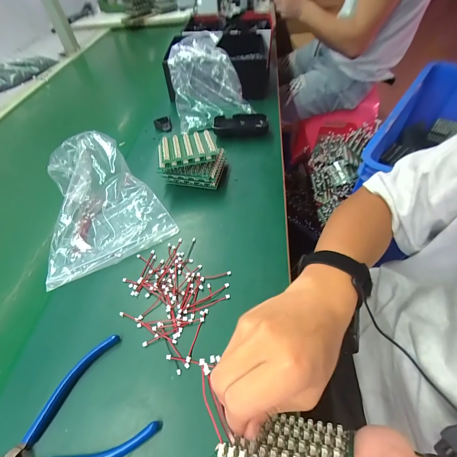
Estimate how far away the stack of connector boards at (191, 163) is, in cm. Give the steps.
Edge pixels: (158, 159), (225, 159)
Real span ~ 11.4 cm
Span in pixels = 225 - 158 = 67 px
Focal length ~ 250 px
Depth = focal length * real span / span in pixels = 250 * 11.4 / 67 = 42.5 cm
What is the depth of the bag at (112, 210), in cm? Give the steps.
Edge pixels: (89, 130), (89, 274)
Real span ~ 21.5 cm
Span in pixels = 274 - 130 = 144 px
Depth = focal length * real span / span in pixels = 250 * 21.5 / 144 = 37.3 cm
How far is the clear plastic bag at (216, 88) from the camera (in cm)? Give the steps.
Edge pixels: (181, 40), (211, 126)
Real span ~ 20.1 cm
Span in pixels = sqrt((211 - 181)**2 + (126 - 40)**2) = 91 px
Depth = focal length * real span / span in pixels = 250 * 20.1 / 91 = 55.2 cm
